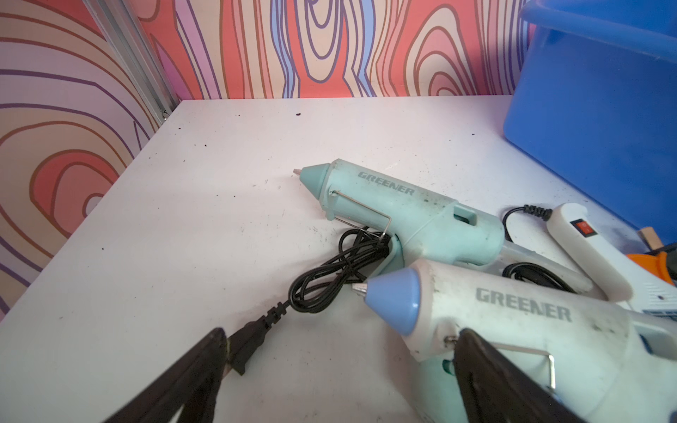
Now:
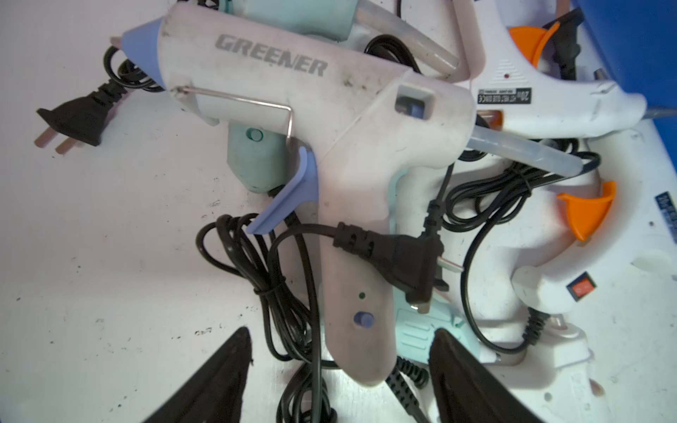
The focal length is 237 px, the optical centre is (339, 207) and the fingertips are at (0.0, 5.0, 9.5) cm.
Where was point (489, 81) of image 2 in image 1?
[647, 302]
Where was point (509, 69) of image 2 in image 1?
[659, 291]
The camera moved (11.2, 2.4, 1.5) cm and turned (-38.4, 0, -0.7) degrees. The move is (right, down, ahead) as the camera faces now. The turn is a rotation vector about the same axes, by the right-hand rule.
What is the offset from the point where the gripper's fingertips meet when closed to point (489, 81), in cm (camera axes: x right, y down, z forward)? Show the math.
Match in image 1: (647, 302)
Lens distortion: small
With the camera's turn undone = (647, 302) rotated by (38.4, 0, 0.7) degrees = (636, 140)
Disparity in x = 636 - 489 = 147 px
Pixels from centre = 636 - 339 = 297 px
Depth = (focal length * move right - pixels from centre * move ahead) / disparity = (237 * 11.2 - 297 * 1.5) / 147 = (2654.4 - 445.5) / 147 = 2208.9 / 147 = 15.0 cm
Right of the camera: about 9.5 cm
Down from the camera: about -7.5 cm
From the fingertips = (right, down, depth) - fingertips = (9.5, -7.5, 15.0) - (0.0, 5.0, 9.5) = (9.5, -12.5, 5.5) cm
Is that point where the fingertips would close? no
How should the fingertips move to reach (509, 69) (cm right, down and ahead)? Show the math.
Match in image 1: (659, 291)
Lens distortion: small
With the camera's turn undone = (659, 291) rotated by (38.4, 0, 0.7) degrees = (656, 130)
Disparity in x = 656 - 509 = 147 px
Pixels from centre = 656 - 339 = 317 px
Depth = (focal length * move right - pixels from centre * move ahead) / disparity = (237 * 11.2 - 317 * 1.5) / 147 = (2654.4 - 475.5) / 147 = 2178.9 / 147 = 14.8 cm
Right of the camera: about 10.6 cm
Down from the camera: about -8.1 cm
From the fingertips = (right, down, depth) - fingertips = (10.6, -8.1, 14.8) - (0.0, 5.0, 9.5) = (10.6, -13.1, 5.3) cm
Is that point where the fingertips would close? no
